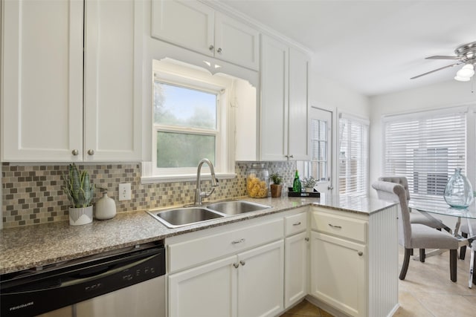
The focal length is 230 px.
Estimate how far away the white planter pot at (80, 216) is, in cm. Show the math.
Edges: (68, 215), (93, 215)
Real size ≈ 14.2 cm
Size in the image = 93 − 68 = 25 px
Distance from the camera = focal length × real size / size in the image = 230 × 14.2 / 25 = 130.6 cm
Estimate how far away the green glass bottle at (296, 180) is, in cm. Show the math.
Edges: (296, 169), (296, 192)
Real size ≈ 24.2 cm
Size in the image = 192 − 169 = 23 px
Distance from the camera = focal length × real size / size in the image = 230 × 24.2 / 23 = 242.0 cm
